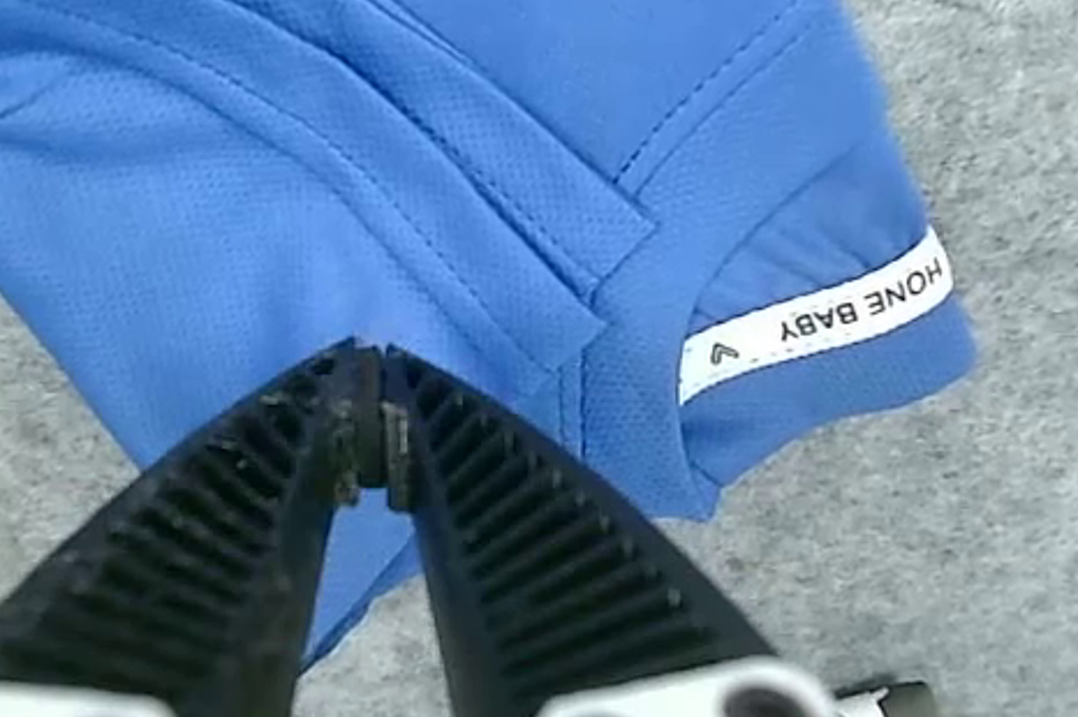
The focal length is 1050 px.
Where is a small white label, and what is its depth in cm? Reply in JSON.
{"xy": [810, 318], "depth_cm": 17.5}
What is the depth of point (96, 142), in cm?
15.8
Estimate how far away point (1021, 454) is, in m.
0.202
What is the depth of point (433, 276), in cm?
17.0
